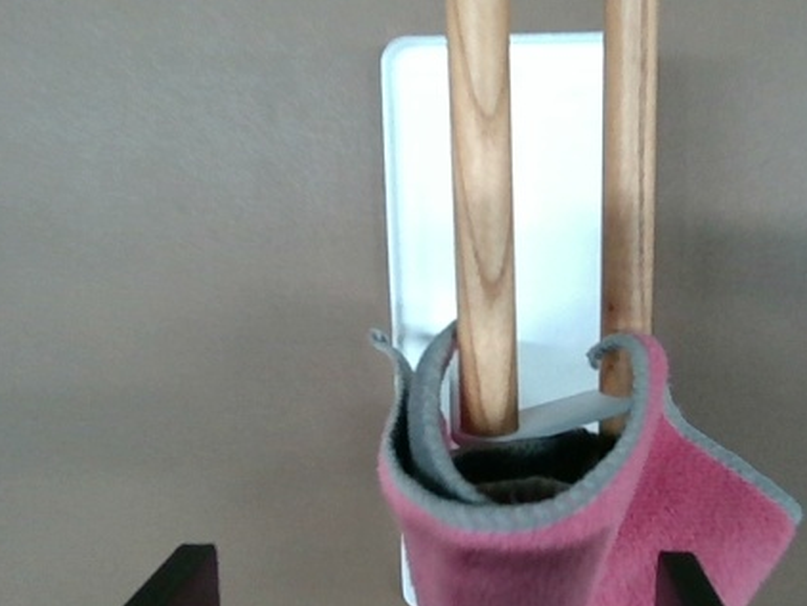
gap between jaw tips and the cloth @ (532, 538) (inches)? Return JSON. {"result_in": 1.3}
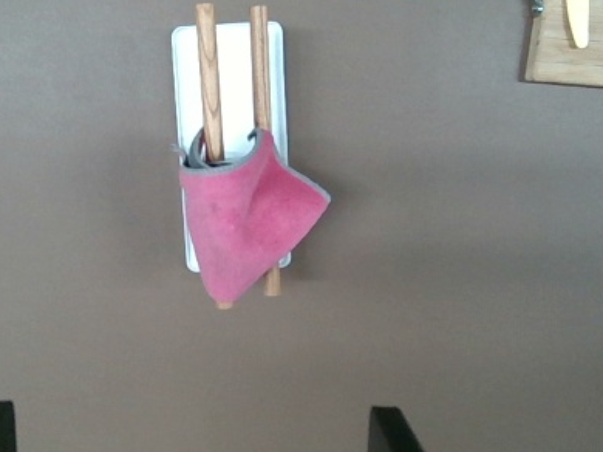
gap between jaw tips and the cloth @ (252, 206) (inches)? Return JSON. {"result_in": 12.5}
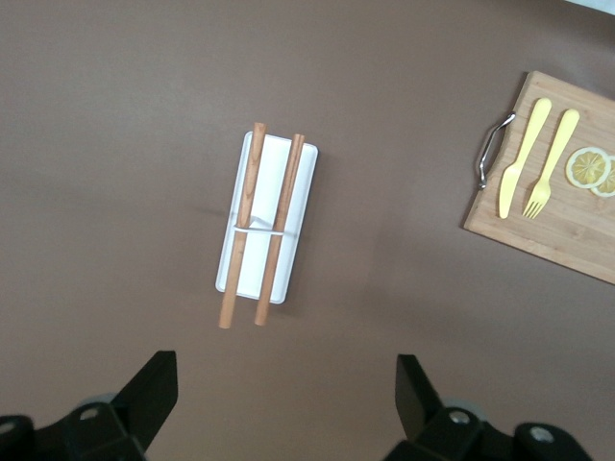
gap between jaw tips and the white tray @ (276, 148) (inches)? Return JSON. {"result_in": 15.9}
